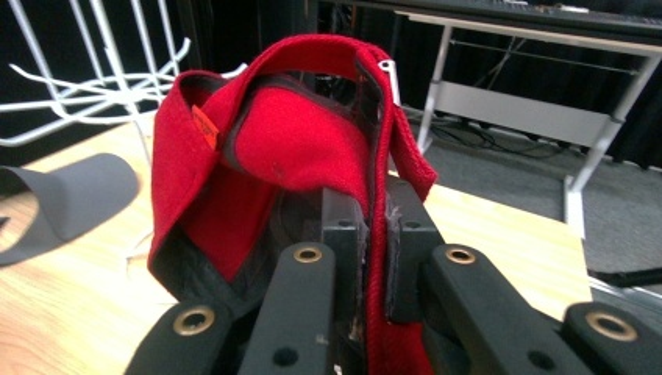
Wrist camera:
(1) Estimate how far from the lens the point at (475, 122) is. (Unit: inches) Tell me briefly.
Solution: Along the camera's viewing axis, the point at (475, 122) is 83.4 inches out.
(2) Relative to the camera, is the point at (102, 214) nearer than the point at (517, 41)?
Solution: yep
(3) the camera and the point at (106, 203) less than 10 inches apart?
Solution: nope
(4) Looking at this photo, what's the depth of the point at (486, 28), in inches? Tell me briefly.
Solution: The point at (486, 28) appears at a camera distance of 39.4 inches.
